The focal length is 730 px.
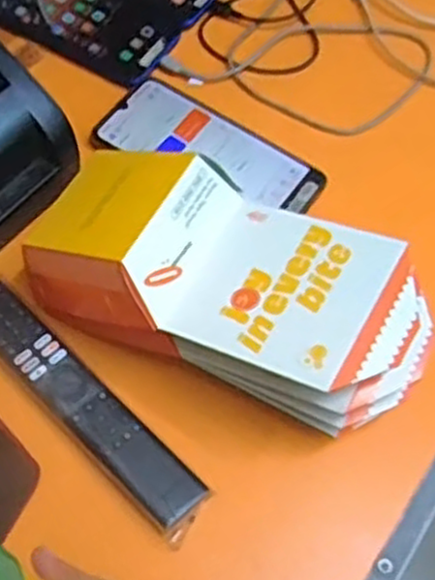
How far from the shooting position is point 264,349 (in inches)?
16.13

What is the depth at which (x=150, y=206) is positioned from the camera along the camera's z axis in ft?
1.428

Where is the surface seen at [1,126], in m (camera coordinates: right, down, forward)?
(-0.142, -0.106, 0.484)

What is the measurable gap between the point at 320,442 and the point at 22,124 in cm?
28.6

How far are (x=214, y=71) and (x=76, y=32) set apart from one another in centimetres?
11.5

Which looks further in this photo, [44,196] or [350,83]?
[350,83]

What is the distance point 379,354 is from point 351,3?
0.362m

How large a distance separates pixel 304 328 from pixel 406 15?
0.346m

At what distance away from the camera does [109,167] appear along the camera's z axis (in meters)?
0.471

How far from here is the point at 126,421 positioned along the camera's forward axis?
17.90 inches

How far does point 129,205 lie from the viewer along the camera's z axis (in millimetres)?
440

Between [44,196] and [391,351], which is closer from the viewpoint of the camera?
[391,351]

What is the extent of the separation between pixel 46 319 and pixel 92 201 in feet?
0.292

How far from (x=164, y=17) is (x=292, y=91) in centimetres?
11.9

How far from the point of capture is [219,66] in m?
0.608

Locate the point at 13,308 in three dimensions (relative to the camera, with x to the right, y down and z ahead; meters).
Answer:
(-0.139, 0.013, 0.487)

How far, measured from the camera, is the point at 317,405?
0.421 m

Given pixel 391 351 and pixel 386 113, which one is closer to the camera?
pixel 391 351

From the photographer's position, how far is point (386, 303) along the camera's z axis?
1.366 ft

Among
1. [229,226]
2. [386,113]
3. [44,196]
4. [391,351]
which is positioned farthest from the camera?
[386,113]

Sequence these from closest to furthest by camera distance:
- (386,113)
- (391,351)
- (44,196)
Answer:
(391,351) → (44,196) → (386,113)

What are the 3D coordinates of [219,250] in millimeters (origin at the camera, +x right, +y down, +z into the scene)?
(0, -23, 450)

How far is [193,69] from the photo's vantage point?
1.982ft
